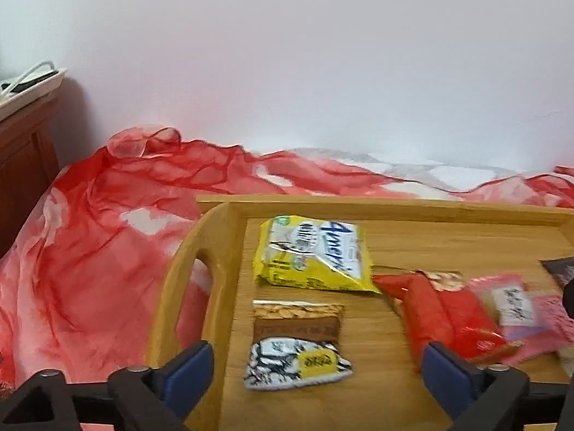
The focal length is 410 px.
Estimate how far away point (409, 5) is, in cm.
45.3
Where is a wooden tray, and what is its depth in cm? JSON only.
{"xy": [220, 226], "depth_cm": 29.4}
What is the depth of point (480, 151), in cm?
57.8
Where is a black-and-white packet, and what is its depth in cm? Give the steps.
Position in the image: (294, 363)
Edges: (251, 345), (338, 345)
Size in pixels = 338 - 251 = 87 px
True size: about 4.6 cm
Depth = focal length * true size / size in pixels = 410 * 4.6 / 87 = 21.7 cm
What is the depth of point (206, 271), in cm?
28.1
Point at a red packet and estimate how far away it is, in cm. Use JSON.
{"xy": [444, 319], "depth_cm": 20.6}
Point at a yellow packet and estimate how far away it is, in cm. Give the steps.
Position in the image: (313, 256)
Edges: (257, 247), (369, 259)
Size in pixels = sqrt((369 - 257)^2 + (259 - 247)^2) = 113 px
True size: about 7.7 cm
Depth = focal length * true size / size in pixels = 410 * 7.7 / 113 = 27.9 cm
